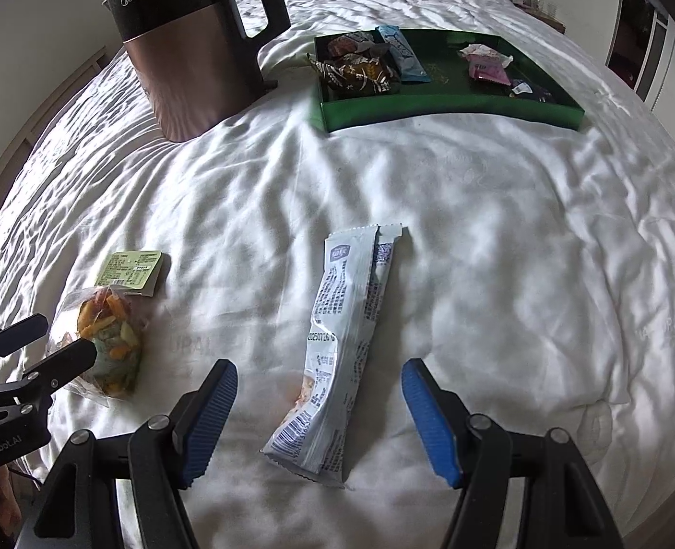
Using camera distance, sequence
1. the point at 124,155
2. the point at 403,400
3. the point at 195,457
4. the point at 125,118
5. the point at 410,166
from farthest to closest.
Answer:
1. the point at 125,118
2. the point at 124,155
3. the point at 410,166
4. the point at 403,400
5. the point at 195,457

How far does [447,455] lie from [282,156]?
0.24 metres

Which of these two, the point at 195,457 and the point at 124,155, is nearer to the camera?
the point at 195,457

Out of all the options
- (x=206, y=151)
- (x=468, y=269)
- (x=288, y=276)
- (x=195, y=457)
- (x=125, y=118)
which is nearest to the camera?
(x=195, y=457)

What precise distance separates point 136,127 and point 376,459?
0.49 meters

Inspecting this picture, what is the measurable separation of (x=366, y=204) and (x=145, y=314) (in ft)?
0.60

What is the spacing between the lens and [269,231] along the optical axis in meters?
0.20

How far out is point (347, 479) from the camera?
0.427 feet

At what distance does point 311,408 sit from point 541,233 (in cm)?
18.8

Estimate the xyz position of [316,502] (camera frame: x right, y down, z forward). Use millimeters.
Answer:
(-9, 123, 125)

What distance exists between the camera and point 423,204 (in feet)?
0.63

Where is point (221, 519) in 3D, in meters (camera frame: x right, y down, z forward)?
(-0.066, 0.144, 0.119)

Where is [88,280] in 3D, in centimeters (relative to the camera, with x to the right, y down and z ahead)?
(-23.7, 0.3, 20.8)

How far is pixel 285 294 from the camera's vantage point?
0.18 metres

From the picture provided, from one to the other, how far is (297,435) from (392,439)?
0.161 ft

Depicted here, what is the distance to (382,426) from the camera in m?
0.14

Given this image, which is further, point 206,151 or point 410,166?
point 206,151

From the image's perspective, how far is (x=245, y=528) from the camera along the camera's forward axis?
4.59 inches

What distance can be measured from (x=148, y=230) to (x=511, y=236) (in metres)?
0.29

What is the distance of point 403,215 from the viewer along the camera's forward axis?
191 millimetres

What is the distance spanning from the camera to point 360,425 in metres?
0.14

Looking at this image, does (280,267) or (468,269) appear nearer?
(468,269)

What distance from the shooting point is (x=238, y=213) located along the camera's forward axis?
0.700ft
